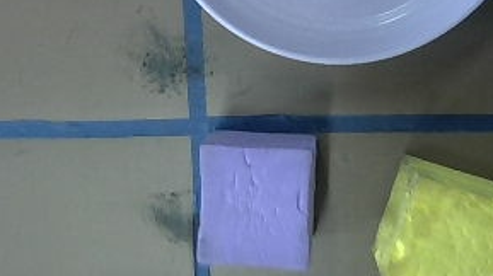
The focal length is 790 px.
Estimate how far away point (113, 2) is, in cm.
43.7
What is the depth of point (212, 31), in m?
0.44
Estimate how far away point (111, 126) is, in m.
0.45
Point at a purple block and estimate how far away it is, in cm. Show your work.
Position in the image: (256, 172)
Endpoints: (202, 198), (311, 202)
Span in pixels = sqrt((311 - 202)**2 + (202 - 198)**2) = 109 px
Physical span ~ 5.4 cm
Depth = focal length * physical span / span in pixels = 790 * 5.4 / 109 = 39.1 cm
